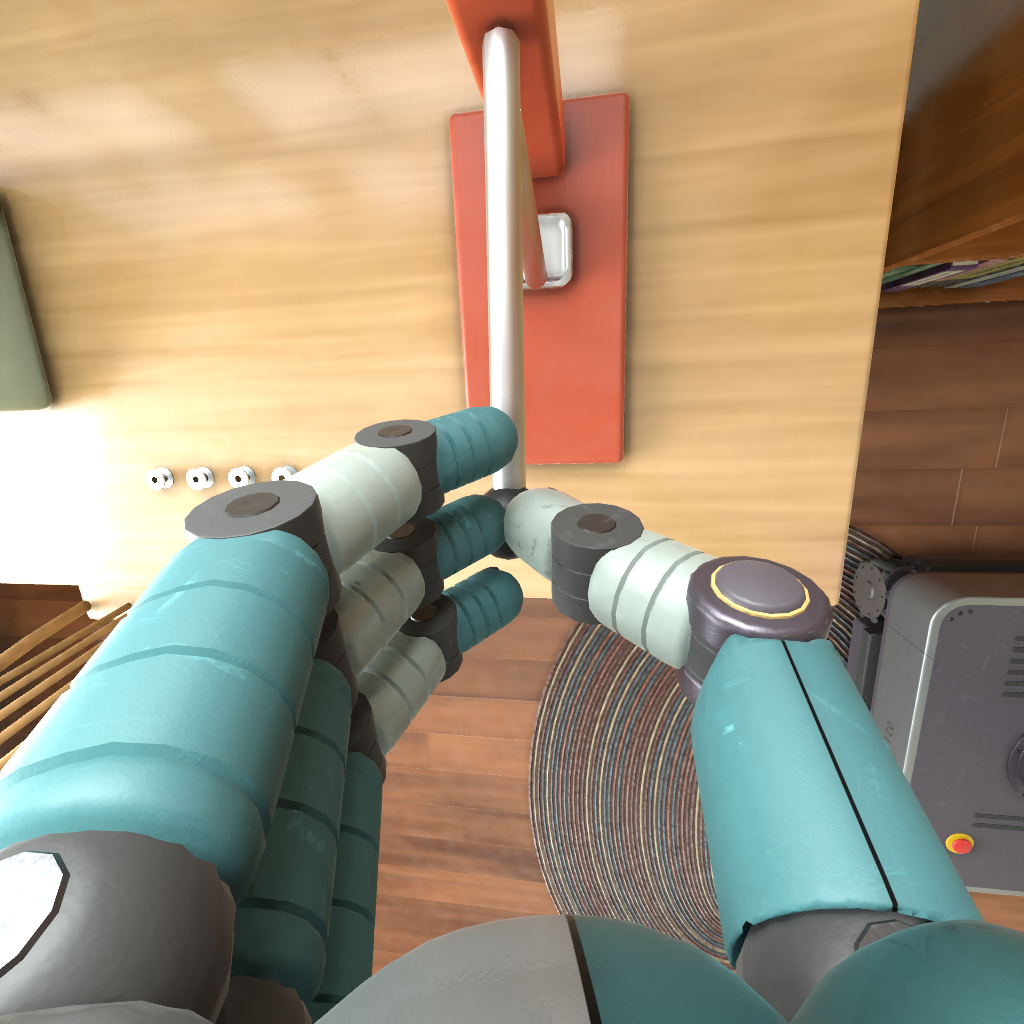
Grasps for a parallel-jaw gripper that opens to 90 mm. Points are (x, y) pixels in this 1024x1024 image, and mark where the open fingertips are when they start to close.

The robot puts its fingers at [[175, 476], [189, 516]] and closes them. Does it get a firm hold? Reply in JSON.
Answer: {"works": false, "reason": "finger_hits_object"}

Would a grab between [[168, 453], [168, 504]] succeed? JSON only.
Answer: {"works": true}

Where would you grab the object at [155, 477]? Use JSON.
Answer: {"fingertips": [[155, 457], [170, 497]]}

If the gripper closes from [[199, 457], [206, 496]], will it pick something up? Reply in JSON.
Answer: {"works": true}

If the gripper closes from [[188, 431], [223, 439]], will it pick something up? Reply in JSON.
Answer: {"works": false, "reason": "misses"}

